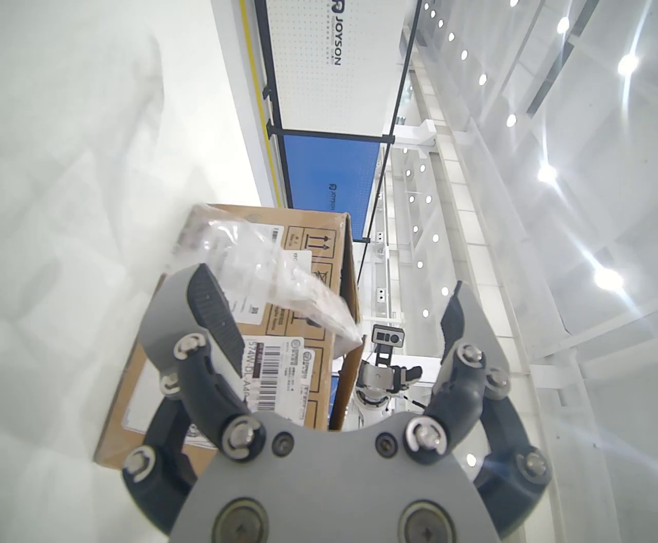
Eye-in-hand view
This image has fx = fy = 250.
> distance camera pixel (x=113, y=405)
~17.4 cm.
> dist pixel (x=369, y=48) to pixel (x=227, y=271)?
~222.1 cm.
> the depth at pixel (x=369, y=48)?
~170.5 cm.
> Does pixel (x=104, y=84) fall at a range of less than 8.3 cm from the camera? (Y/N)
N.
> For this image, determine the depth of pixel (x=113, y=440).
~16.1 cm.
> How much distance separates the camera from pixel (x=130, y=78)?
~15.8 cm.
